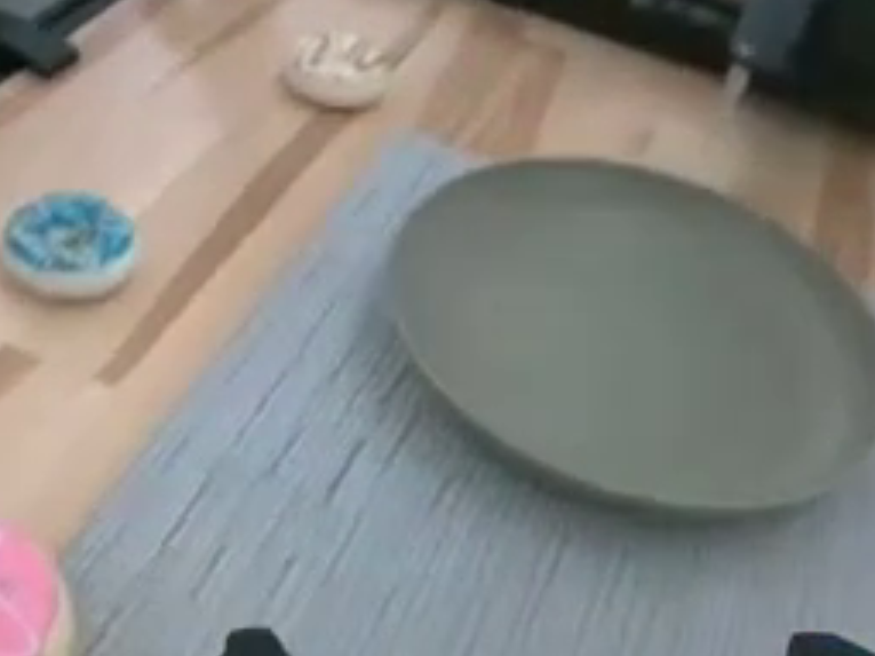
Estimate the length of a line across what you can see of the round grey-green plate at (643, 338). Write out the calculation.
True span ≈ 19.1 cm
Edges: (402, 222), (866, 454)
Span in pixels = √((866 - 402)² + (454 - 222)²) = 519 px
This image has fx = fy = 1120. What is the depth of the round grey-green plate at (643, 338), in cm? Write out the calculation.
Depth = focal length · true span / span in pixels = 1120 · 19.1 / 519 = 41.2 cm
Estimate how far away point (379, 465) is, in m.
0.374
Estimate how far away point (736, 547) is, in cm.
37.8
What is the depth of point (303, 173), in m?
0.483
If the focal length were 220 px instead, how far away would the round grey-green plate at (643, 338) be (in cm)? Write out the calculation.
Depth = focal length · true span / span in pixels = 220 · 19.1 / 519 = 8.1 cm
